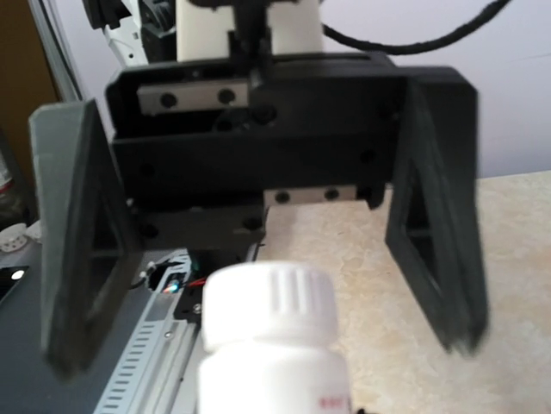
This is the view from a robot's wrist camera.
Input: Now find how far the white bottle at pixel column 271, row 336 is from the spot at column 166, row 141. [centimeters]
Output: The real-world distance between the spot at column 166, row 141 and the white bottle at pixel column 271, row 336 is approximately 9.2 centimeters.
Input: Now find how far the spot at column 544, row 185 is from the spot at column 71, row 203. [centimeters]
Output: The real-world distance between the spot at column 71, row 203 and the spot at column 544, row 185 is approximately 67.8 centimeters.
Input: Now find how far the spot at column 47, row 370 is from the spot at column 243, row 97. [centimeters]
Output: The real-world distance between the spot at column 243, row 97 and the spot at column 47, row 370 is approximately 48.3 centimeters.
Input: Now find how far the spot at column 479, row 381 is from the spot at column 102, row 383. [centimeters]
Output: The real-world distance between the spot at column 102, row 383 and the spot at column 479, row 381 is approximately 38.5 centimeters.
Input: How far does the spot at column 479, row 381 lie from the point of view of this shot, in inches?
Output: Along the camera's viewing axis, the spot at column 479, row 381 is 14.0 inches out.
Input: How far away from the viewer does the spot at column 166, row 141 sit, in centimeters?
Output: The spot at column 166, row 141 is at a depth of 15.0 centimeters.
